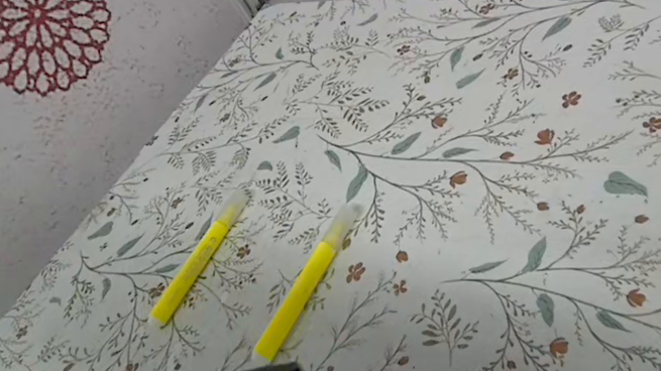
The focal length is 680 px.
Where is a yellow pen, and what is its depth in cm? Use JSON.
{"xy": [238, 200], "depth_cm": 64.2}
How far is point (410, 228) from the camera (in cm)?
52.3
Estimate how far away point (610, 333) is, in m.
0.40
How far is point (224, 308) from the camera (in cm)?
55.3
